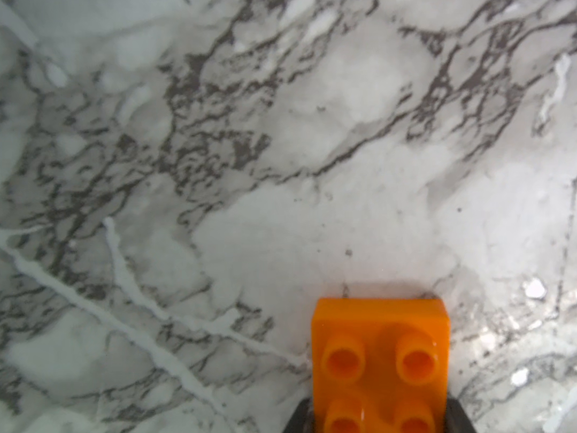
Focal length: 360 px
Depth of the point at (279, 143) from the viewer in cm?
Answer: Somewhere near 7.2cm.
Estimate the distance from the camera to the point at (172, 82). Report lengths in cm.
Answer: 7.3cm, roughly.
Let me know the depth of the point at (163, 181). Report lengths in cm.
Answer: I'd say 7.9cm.
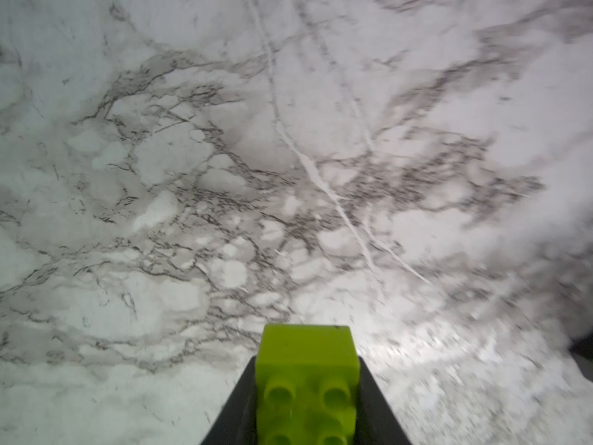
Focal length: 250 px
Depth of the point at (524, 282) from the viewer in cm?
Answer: Somewhere near 19.0cm.
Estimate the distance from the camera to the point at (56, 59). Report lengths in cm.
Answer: 17.0cm, roughly.
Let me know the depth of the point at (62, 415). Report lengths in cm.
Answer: I'd say 19.7cm.
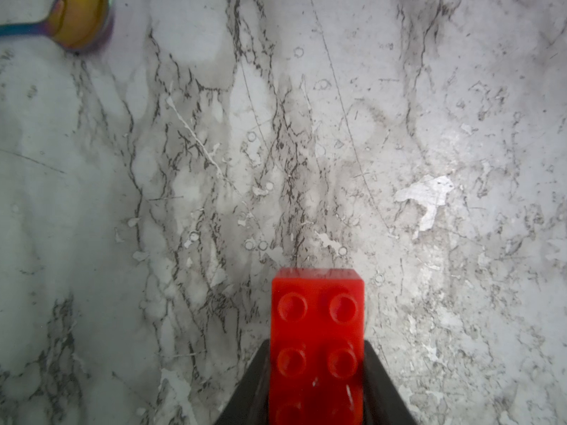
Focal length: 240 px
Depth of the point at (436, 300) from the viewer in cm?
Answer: Somewhere near 12.8cm.
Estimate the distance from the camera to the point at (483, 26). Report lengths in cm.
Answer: 12.5cm, roughly.
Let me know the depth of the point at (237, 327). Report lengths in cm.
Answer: I'd say 13.8cm.
